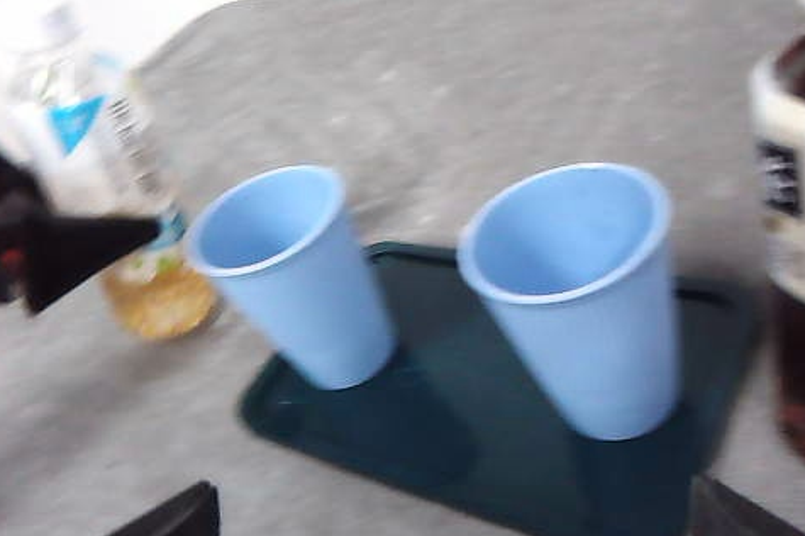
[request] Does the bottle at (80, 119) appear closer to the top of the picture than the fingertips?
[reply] Yes.
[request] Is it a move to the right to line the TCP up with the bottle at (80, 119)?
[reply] No.
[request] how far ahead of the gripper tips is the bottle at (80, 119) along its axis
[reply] About 30.8 centimetres.
